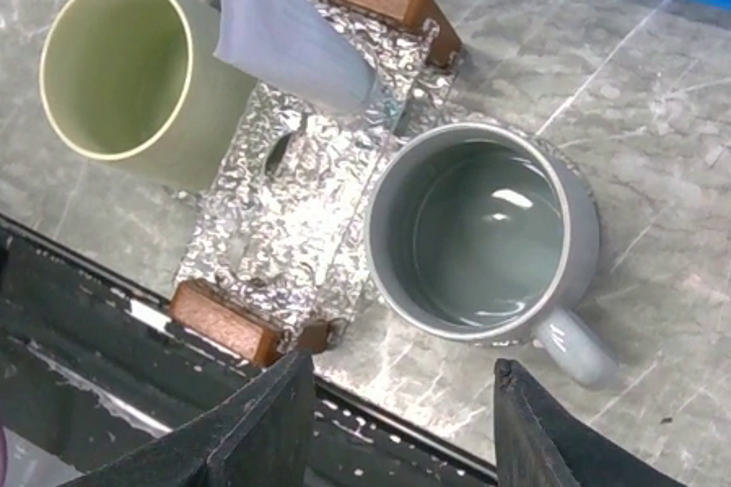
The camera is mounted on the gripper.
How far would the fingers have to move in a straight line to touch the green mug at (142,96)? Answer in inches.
Something like 13.4in.
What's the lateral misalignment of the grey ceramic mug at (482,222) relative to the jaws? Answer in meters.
Looks like 0.035m to the right.
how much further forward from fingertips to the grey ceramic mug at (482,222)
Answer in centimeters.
Around 18.2cm to go.
